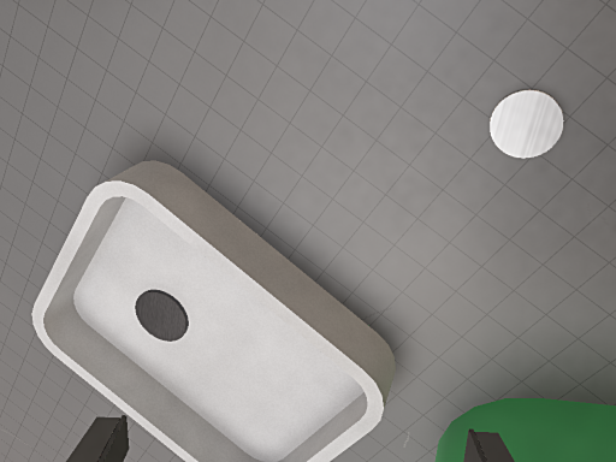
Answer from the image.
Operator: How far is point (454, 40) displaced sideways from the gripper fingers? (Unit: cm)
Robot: 4.4 right
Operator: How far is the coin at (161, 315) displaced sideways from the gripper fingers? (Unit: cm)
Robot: 6.1 left
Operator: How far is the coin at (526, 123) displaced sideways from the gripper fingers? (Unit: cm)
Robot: 6.6 right
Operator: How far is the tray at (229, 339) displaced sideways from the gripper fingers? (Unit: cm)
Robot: 3.2 left
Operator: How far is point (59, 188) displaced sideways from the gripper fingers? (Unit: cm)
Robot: 10.3 left
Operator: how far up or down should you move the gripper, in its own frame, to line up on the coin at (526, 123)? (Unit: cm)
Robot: 7.3 up
